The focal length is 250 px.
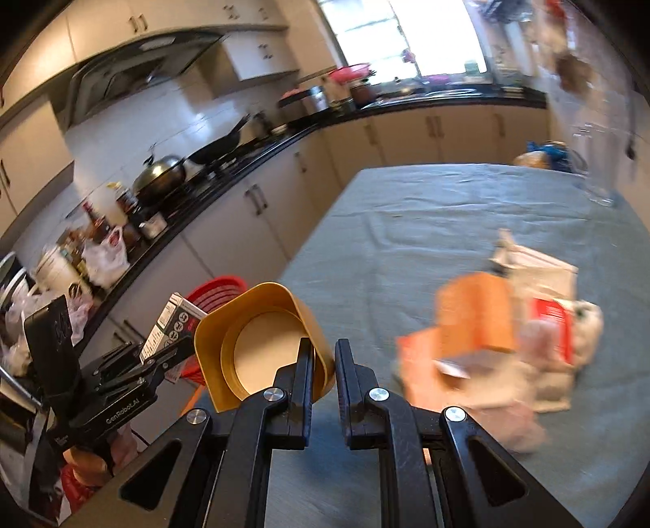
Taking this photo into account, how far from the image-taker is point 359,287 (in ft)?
1.026

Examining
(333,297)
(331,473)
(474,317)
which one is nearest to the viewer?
(474,317)

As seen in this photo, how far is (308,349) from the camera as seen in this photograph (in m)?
0.108

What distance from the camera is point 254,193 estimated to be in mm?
1054

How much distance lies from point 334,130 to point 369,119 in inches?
9.74

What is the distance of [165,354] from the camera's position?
0.174 meters

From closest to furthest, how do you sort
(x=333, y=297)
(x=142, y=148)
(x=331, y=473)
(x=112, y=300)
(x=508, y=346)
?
(x=508, y=346) → (x=331, y=473) → (x=333, y=297) → (x=112, y=300) → (x=142, y=148)

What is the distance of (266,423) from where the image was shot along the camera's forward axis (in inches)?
2.65

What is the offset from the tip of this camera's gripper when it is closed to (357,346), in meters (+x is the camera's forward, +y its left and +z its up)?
(0.123, -0.037, -0.033)

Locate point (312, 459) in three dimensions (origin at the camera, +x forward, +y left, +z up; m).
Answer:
(0.177, 0.007, -0.157)

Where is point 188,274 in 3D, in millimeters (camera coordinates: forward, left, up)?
(823, 484, 20)

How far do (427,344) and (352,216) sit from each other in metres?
0.315

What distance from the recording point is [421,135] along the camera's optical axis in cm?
117.3

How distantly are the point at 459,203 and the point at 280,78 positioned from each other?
2.101 m

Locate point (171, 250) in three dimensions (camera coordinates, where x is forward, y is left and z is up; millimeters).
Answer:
(755, 523, 104)

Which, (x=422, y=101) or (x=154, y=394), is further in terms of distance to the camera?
(x=422, y=101)

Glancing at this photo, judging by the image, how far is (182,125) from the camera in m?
1.143

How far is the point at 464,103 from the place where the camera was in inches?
35.87

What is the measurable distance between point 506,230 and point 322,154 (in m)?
1.428

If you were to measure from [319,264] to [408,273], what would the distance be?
13.6 cm

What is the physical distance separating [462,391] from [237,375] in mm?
148

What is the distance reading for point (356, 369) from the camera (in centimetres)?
9.6

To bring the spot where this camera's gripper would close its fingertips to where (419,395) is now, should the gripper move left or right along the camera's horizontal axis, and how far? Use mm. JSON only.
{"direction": "right", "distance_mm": 71}

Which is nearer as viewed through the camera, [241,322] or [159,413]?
[241,322]

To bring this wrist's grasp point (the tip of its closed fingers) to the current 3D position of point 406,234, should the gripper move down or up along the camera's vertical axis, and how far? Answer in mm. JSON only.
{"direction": "up", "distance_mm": 105}

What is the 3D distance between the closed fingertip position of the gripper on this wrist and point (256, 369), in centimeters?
4.2

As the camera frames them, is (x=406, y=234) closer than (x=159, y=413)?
Yes
